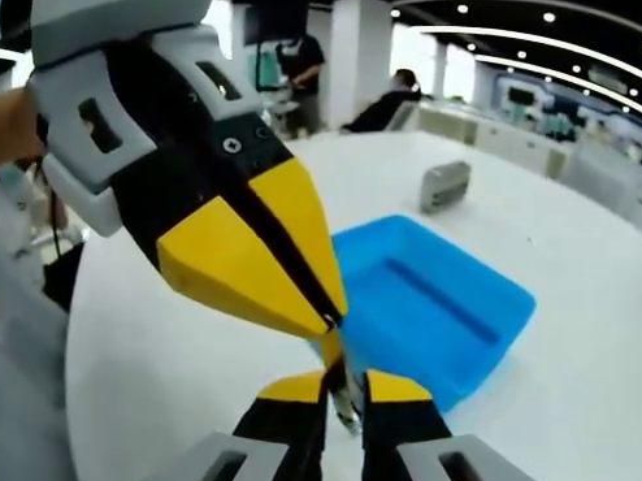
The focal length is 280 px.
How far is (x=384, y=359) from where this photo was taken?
17.3 centimetres

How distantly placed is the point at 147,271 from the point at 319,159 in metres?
0.466

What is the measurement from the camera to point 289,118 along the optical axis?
2.195 meters

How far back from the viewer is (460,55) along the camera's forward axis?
4.129 m

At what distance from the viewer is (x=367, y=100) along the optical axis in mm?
3576

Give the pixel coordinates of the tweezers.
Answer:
(345, 408)

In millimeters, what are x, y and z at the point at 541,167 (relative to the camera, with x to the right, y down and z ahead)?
(1944, -650, 1790)

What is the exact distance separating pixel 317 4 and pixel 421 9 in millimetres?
1717

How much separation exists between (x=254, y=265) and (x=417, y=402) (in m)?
0.066

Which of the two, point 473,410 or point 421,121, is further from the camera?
point 421,121

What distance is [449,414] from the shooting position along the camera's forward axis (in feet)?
0.495

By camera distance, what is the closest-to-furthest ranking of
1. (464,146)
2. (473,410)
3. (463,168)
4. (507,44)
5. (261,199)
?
(261,199), (473,410), (463,168), (464,146), (507,44)

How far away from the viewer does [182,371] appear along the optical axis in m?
0.181

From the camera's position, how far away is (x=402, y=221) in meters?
0.275

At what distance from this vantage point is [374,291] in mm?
257

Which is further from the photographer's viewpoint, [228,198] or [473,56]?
[473,56]

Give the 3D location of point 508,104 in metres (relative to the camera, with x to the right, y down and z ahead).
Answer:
(3.389, -2.496, 3.685)

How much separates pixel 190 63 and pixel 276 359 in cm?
19.8
